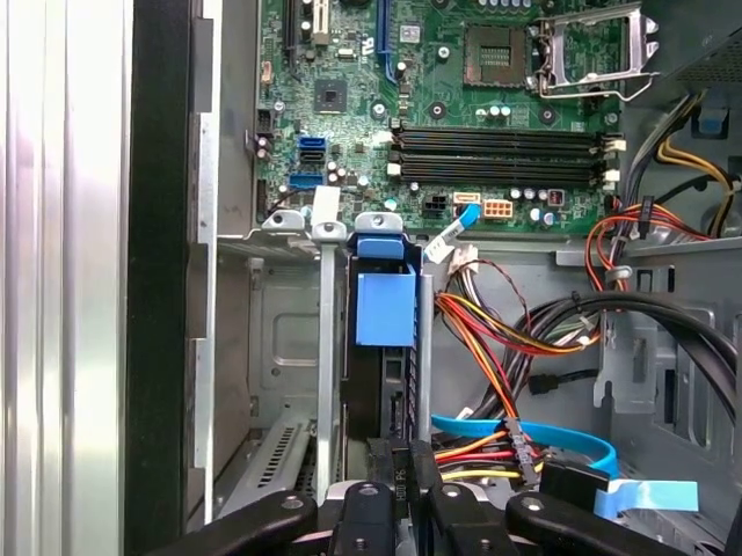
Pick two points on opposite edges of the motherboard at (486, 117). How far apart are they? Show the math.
Actual span ≈ 24.1 cm
Opposite edges: (257, 117), (618, 117)
Apparent span = 618 - 257 = 361 px
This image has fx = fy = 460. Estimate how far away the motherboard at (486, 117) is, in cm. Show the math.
Depth = focal length * actual span / apparent span = 460 * 24.1 / 361 = 30.7 cm
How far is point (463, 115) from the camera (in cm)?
30.7
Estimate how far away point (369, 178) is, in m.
0.305
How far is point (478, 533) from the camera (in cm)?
9.1
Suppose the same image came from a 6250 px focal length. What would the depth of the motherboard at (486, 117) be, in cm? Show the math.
Depth = focal length * actual span / apparent span = 6250 * 24.1 / 361 = 417.2 cm
